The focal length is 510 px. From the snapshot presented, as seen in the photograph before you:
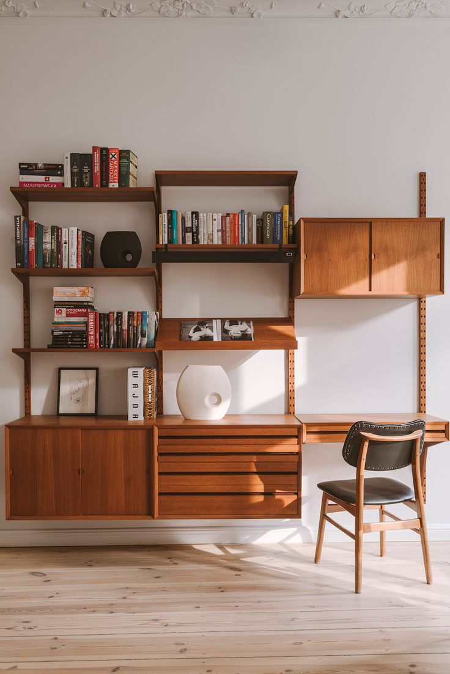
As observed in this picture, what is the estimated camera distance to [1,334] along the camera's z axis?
10.3ft

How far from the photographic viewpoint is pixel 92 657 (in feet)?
6.47

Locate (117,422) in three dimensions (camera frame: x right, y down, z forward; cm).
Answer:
(-60, 48, 284)

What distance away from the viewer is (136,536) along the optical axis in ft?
10.2

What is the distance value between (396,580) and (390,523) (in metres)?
0.35

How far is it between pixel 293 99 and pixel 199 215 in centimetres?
99

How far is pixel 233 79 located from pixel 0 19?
1.46 metres

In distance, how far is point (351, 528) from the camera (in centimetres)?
310

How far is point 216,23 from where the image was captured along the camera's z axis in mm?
3119

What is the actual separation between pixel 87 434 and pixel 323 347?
1511 mm

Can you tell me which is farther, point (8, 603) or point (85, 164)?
point (85, 164)

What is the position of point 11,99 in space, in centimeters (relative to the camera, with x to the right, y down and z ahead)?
(-131, -146, 312)

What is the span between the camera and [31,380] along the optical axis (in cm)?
314

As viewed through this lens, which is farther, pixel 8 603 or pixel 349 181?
pixel 349 181

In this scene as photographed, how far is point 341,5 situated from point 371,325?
197cm

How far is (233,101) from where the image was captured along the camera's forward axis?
3150 mm

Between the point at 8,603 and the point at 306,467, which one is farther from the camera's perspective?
the point at 306,467

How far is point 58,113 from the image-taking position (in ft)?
10.3

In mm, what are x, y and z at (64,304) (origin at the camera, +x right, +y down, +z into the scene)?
(-937, -189, 2957)

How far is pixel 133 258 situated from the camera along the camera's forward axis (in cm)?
300

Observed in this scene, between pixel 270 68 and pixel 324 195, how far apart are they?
2.83 feet
